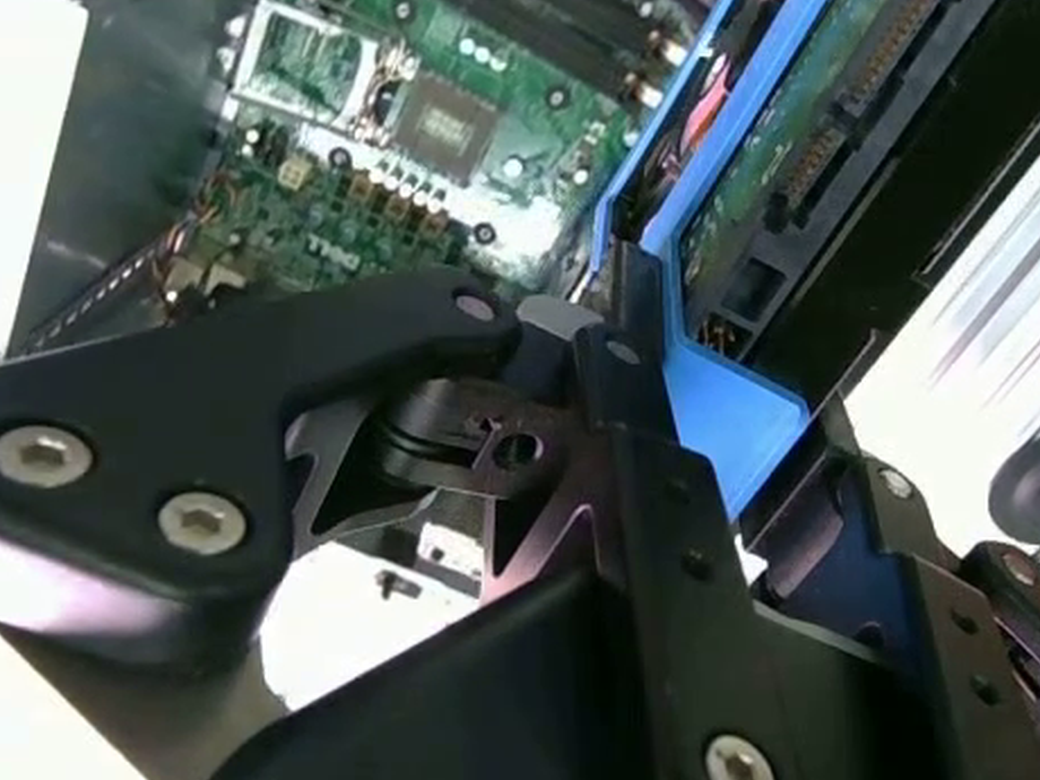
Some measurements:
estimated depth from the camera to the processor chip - 41 cm
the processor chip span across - 4 cm
